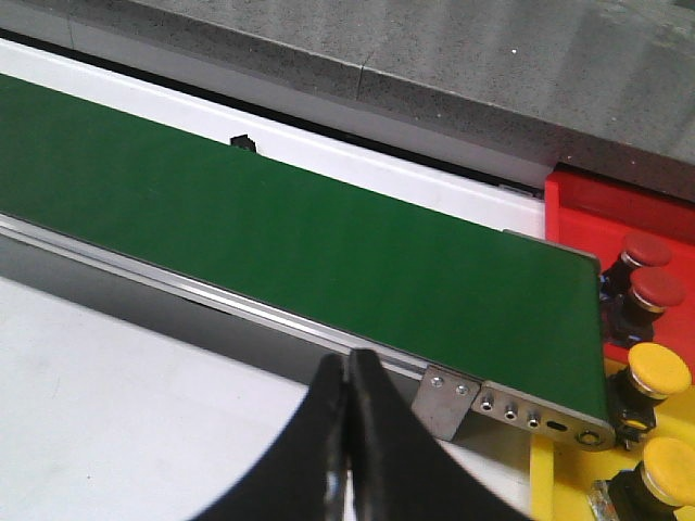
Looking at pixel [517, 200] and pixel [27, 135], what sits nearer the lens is pixel [27, 135].
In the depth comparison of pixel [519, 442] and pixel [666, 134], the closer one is pixel [519, 442].
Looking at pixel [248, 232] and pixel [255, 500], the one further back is pixel [248, 232].
